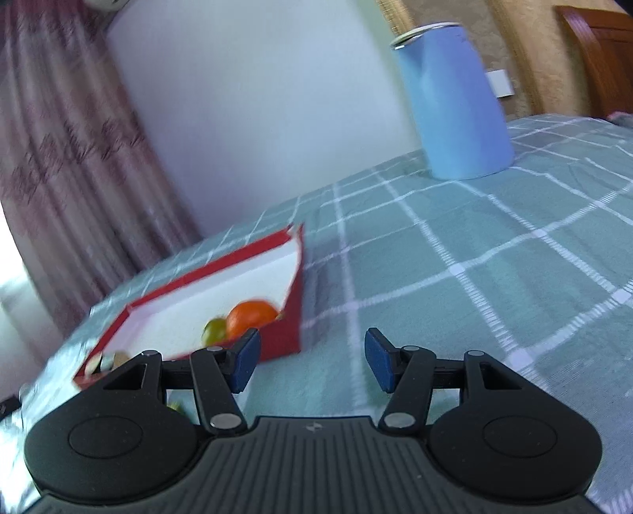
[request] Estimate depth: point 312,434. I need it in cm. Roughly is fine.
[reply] Point 312,434 sits about 5 cm away.
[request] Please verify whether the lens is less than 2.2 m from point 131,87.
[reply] Yes.
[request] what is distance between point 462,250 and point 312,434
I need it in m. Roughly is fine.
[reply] Just about 0.23 m.
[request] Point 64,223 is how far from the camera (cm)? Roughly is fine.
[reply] About 83 cm from the camera.
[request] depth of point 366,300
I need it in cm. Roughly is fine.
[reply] The camera is 24 cm from point 366,300.
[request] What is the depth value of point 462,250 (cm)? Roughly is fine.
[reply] Its depth is about 24 cm.
